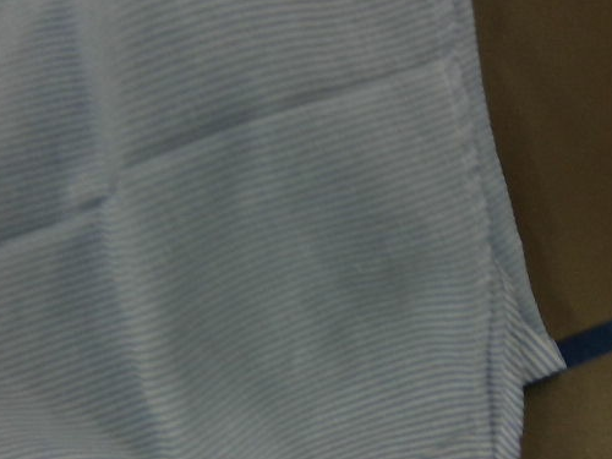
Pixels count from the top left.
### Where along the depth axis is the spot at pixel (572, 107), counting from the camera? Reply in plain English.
Estimated at 0.177 m.

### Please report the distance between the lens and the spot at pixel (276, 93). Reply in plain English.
Depth: 0.164 m.

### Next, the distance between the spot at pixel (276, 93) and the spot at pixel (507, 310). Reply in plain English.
0.097 m

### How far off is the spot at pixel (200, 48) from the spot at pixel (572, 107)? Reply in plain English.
I get 0.116 m.

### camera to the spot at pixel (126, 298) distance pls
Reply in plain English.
0.175 m.

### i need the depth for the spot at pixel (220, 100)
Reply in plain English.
The depth is 0.163 m.

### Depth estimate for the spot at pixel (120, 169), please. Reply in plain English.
Somewhere near 0.170 m.

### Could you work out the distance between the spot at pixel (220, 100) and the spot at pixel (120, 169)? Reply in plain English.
I get 0.037 m.

